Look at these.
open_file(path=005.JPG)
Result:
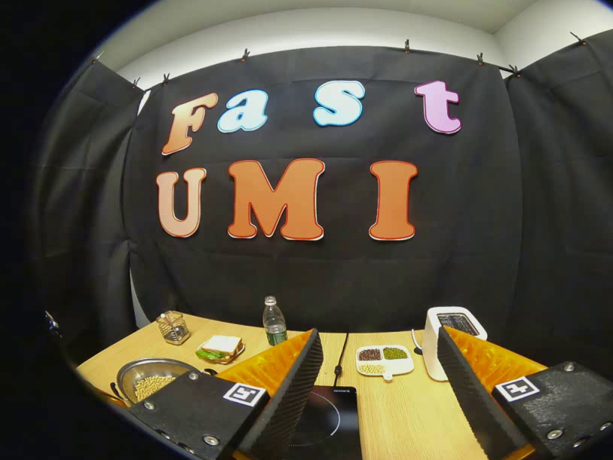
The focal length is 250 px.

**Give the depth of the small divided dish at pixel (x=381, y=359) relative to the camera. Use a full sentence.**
The camera is separated from the small divided dish at pixel (x=381, y=359) by 53.2 centimetres.

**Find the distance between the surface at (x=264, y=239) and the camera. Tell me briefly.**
The depth of the surface at (x=264, y=239) is 86.2 centimetres.

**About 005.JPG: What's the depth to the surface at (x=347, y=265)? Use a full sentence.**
The distance from the camera to the surface at (x=347, y=265) comes out to 81.7 centimetres.

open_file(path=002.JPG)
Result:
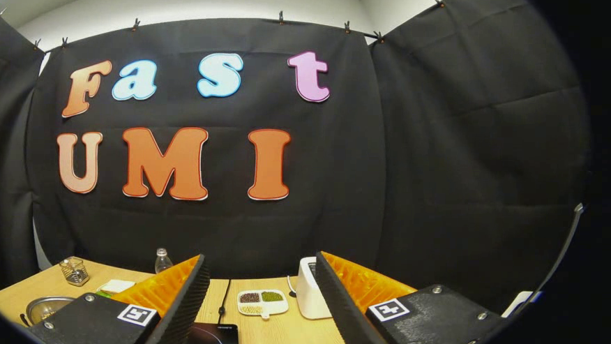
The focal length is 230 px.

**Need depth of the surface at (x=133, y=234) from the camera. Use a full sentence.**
The distance from the camera to the surface at (x=133, y=234) comes out to 67.7 centimetres.

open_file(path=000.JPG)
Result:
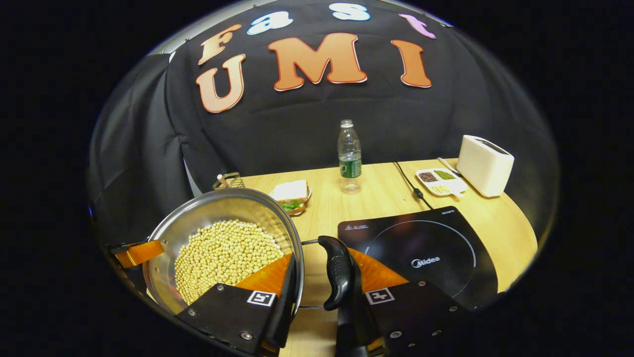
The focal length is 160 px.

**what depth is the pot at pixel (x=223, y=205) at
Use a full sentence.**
From the viewpoint of this photo, the pot at pixel (x=223, y=205) is 22.3 centimetres away.

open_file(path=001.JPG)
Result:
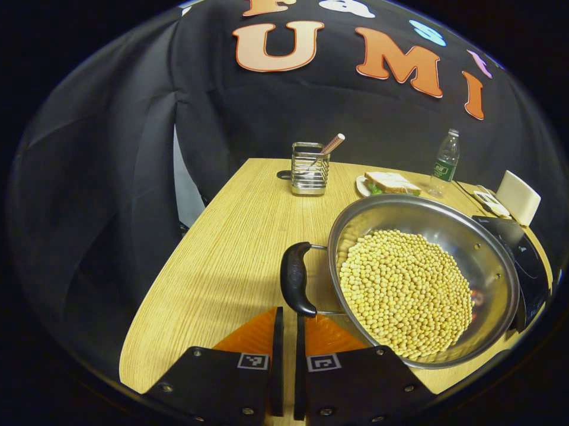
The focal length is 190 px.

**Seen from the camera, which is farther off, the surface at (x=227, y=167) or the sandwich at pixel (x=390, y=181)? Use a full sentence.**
Of the two, the surface at (x=227, y=167) and the sandwich at pixel (x=390, y=181), the farther is the surface at (x=227, y=167).

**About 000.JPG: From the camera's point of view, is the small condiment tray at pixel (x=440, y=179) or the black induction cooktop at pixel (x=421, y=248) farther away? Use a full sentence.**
Of the black induction cooktop at pixel (x=421, y=248) and the small condiment tray at pixel (x=440, y=179), the camera is farther from the small condiment tray.

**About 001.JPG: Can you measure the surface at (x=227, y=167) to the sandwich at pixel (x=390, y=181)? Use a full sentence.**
The actual distance between the surface at (x=227, y=167) and the sandwich at pixel (x=390, y=181) is close to 62.3 centimetres.

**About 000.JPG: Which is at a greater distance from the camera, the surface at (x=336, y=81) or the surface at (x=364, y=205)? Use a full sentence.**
In terms of distance to the camera, between the surface at (x=336, y=81) and the surface at (x=364, y=205) the larger belongs to the surface at (x=336, y=81).

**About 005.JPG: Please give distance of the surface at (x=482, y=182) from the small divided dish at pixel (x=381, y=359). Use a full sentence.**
Measured point to point, the surface at (x=482, y=182) and the small divided dish at pixel (x=381, y=359) are 78.3 centimetres apart.

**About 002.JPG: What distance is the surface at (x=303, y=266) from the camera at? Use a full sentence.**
From where the picture was taken, the surface at (x=303, y=266) is about 60.2 centimetres away.

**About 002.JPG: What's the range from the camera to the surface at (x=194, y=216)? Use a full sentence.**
The photo places the surface at (x=194, y=216) at a depth of 77.0 centimetres.

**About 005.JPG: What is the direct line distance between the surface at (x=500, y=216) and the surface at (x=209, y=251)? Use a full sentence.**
In the real scene, the surface at (x=500, y=216) and the surface at (x=209, y=251) are separated by 114.8 centimetres, point to point.

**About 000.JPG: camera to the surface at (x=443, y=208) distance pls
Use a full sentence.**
The camera sees the surface at (x=443, y=208) at a depth of 25.5 centimetres.

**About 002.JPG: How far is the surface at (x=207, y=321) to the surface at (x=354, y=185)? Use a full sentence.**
Measured point to point, the surface at (x=207, y=321) and the surface at (x=354, y=185) are 81.3 centimetres apart.

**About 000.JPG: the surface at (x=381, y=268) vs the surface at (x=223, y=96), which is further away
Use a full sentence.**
Of the surface at (x=381, y=268) and the surface at (x=223, y=96), the more distant from the viewpoint is the surface at (x=223, y=96).

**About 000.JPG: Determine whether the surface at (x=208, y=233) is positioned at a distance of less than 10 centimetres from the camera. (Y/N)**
N.

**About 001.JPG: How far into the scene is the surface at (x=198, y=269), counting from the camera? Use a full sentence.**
The photo places the surface at (x=198, y=269) at a depth of 21.8 centimetres.

